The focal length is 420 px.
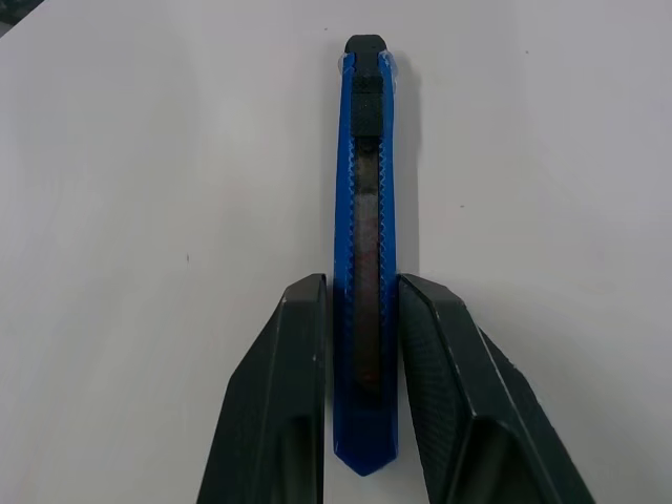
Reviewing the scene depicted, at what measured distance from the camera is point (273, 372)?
6.6 centimetres

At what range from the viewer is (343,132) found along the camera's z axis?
103mm

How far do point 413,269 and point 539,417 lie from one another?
47 millimetres

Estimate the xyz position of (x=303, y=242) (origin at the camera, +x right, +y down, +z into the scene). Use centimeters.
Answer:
(-0.8, -0.3, 10.8)

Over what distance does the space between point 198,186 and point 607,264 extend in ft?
0.353

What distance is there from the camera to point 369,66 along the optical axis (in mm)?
105

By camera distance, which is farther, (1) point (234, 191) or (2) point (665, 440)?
(1) point (234, 191)

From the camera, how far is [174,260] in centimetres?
11.0

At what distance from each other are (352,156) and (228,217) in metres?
0.038

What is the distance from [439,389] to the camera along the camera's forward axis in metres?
0.068

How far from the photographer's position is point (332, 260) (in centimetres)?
10.5

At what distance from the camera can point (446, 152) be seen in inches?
4.36

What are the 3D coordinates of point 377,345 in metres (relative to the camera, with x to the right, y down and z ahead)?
(0.009, 0.020, 0.090)

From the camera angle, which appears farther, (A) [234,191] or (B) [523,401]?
(A) [234,191]

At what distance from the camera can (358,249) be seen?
9.6cm

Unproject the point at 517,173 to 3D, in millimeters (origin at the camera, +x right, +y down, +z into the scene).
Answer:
(47, -21, 107)

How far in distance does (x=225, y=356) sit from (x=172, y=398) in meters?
0.016

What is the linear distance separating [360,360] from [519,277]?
4.3 cm

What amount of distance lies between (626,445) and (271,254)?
89 millimetres

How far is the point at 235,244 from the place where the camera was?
0.110 meters
